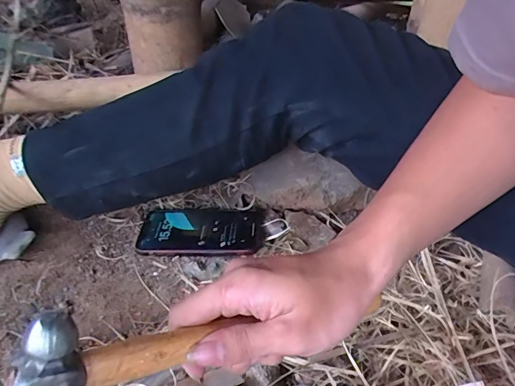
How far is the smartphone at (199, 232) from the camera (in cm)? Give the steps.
Opposite edges: (139, 232), (265, 232)
Physical size parallel to the image plane ≈ 16.8 cm
Size in pixels = 265 - 139 = 126 px
Focal length ≈ 400 px
Depth = focal length × physical size / size in pixels = 400 × 16.8 / 126 = 53.3 cm
